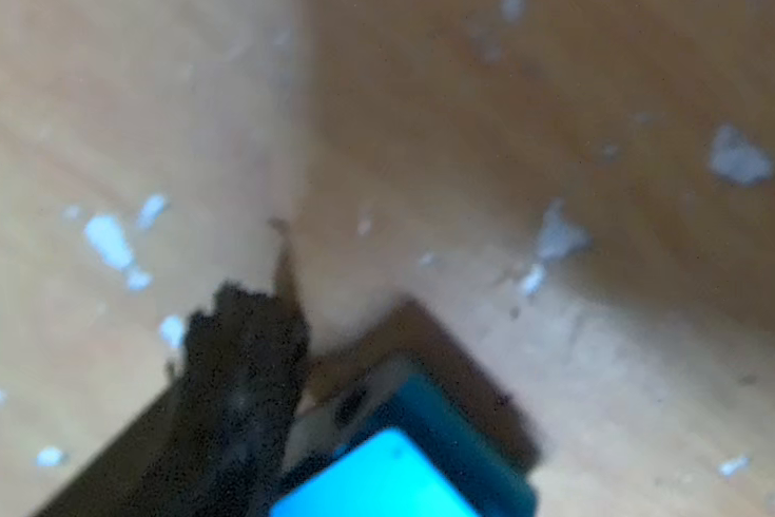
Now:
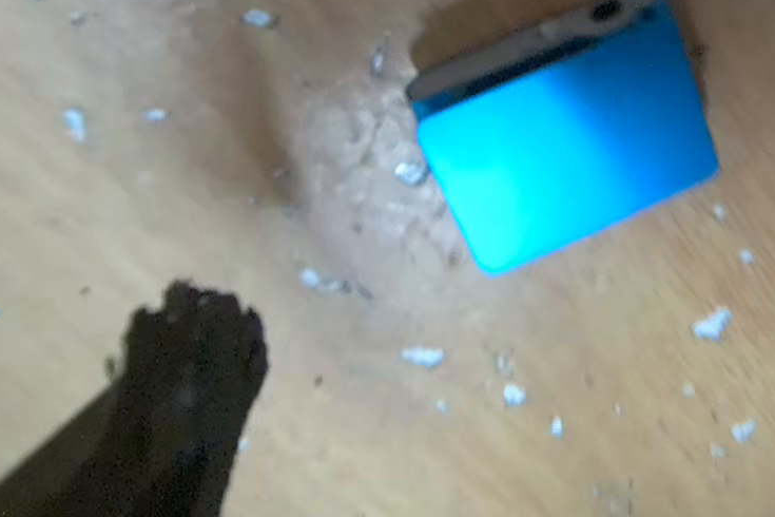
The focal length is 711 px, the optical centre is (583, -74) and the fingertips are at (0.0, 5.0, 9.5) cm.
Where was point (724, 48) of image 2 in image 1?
[534, 393]
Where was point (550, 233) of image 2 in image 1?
out of view
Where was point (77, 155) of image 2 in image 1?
out of view
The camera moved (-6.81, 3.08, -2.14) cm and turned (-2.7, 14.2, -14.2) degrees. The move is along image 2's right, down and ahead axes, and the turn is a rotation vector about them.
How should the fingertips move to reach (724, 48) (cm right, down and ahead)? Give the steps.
Same point in image 1: (534, 393)
Lens distortion: small
Without the rotation = (534, 393) rotated by (2.7, -14.2, 14.2) degrees = (239, 328)
Parallax in x = 239 - 724 = -485 px
Pixels from centre = 239 - 583 = -344 px
Depth = (focal length * move right - pixels from centre * move ahead) / parallax = (711 * (-6.81) - (-344) * (-2.14)) / (-485) = (-4841.91 - 736.16) / (-485) = -5578.07 / (-485) = 11.5 cm
Right of the camera ≈ 2.3 cm
Down from the camera ≈ 1.8 cm
From the fingertips = (right, down, depth) - fingertips = (2.3, 1.8, 11.5) - (0.0, 5.0, 9.5) = (2.3, -3.2, 2.0) cm
Between the fingers? no
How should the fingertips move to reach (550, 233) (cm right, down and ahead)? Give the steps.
Same point in image 1: out of view, so can't triangulate
Depth by eye ≈ 10.8 cm
Right of the camera ≈ -0.5 cm
Down from the camera ≈ 4.4 cm
From the fingertips = (right, down, depth) - fingertips = (-0.5, 4.4, 10.8) - (0.0, 5.0, 9.5) = (-0.5, -0.6, 1.3) cm
Between the fingers? maybe
